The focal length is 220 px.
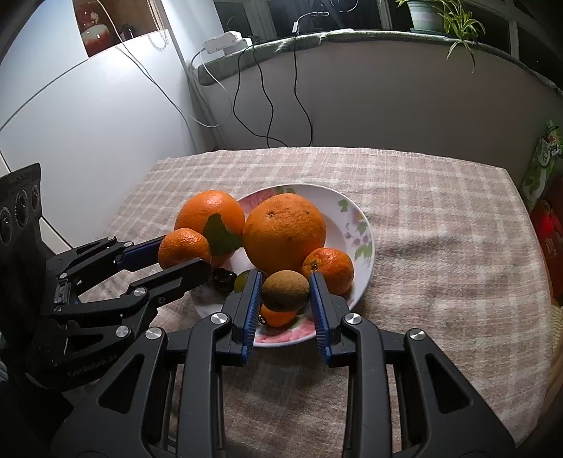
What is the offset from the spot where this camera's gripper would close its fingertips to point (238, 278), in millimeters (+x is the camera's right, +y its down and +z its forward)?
(-37, 9, 43)

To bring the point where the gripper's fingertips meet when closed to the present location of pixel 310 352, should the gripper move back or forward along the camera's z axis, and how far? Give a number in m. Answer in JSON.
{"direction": "forward", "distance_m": 0.023}

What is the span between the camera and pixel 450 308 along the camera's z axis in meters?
0.139

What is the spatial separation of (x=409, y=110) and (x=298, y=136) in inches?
13.94

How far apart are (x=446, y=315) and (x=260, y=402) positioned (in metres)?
0.173

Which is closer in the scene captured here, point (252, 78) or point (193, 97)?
point (252, 78)

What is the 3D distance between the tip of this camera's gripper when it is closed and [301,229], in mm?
53

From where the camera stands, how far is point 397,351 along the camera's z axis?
6.2 cm

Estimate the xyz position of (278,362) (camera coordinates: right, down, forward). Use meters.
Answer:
(-0.004, 0.115, 0.152)

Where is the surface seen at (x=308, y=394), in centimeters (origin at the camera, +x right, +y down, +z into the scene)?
(2.0, 13.3, 12.9)

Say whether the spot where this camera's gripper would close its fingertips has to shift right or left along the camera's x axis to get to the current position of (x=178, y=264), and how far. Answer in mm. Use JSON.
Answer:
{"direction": "left", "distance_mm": 70}

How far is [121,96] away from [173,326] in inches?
23.03

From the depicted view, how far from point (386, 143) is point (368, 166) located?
0.355 m

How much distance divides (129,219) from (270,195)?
32.5cm

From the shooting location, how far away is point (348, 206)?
210 mm

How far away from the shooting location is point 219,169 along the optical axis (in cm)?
38.8

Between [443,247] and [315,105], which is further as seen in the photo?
[315,105]

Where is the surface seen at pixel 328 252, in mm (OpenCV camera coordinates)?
(33, 21, 153)

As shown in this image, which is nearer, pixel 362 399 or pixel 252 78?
pixel 362 399

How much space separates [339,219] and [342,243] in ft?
0.087

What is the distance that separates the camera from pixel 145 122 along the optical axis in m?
0.489

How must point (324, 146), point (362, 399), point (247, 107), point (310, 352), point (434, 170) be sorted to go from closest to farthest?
point (362, 399) → point (310, 352) → point (434, 170) → point (247, 107) → point (324, 146)

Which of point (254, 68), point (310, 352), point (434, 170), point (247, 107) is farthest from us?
point (247, 107)

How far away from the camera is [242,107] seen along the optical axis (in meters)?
0.605

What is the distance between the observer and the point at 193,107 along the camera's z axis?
25.23 inches

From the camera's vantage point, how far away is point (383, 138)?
55.1cm

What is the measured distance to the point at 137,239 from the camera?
314 mm
